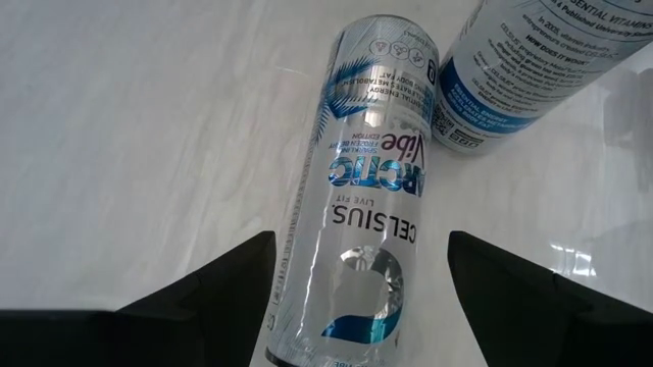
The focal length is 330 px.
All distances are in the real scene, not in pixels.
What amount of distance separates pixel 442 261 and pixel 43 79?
247 mm

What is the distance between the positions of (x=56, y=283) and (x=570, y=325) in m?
0.20

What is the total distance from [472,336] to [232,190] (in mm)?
148

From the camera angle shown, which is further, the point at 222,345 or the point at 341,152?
the point at 341,152

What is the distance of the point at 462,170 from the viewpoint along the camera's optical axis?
0.19m

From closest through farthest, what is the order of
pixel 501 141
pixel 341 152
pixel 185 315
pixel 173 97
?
pixel 185 315, pixel 341 152, pixel 501 141, pixel 173 97

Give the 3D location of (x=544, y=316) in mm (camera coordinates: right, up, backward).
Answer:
(42, -25, -64)

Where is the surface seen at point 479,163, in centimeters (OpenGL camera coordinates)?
(8.9, 1.4, -19.6)

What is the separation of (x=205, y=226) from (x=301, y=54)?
11.9cm

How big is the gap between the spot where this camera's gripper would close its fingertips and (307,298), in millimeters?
29

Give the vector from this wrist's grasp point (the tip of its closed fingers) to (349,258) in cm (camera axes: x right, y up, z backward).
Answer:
(-0.3, -0.7, -0.9)

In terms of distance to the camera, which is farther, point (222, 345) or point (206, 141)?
point (206, 141)

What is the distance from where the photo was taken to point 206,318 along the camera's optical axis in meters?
0.06

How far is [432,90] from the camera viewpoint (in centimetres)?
14.9

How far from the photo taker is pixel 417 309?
0.17 meters

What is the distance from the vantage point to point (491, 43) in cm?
12.6

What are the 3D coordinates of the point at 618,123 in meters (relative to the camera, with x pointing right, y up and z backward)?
(0.189, 0.041, -0.213)

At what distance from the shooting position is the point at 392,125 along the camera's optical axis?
13.3cm

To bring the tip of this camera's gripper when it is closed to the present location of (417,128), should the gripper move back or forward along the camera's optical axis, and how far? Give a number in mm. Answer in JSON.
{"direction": "forward", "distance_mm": 29}

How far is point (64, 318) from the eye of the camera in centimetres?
3.6

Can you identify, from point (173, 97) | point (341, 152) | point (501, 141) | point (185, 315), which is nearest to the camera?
point (185, 315)

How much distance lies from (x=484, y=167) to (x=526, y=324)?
142 millimetres

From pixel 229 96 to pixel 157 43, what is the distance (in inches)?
2.27

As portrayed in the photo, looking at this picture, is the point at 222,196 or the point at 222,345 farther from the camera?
the point at 222,196

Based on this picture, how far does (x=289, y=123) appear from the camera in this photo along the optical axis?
19.3 cm

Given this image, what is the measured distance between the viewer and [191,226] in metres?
0.17

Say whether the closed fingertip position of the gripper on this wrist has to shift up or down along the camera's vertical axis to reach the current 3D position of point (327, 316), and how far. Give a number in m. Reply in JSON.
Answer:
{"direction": "down", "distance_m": 0.026}
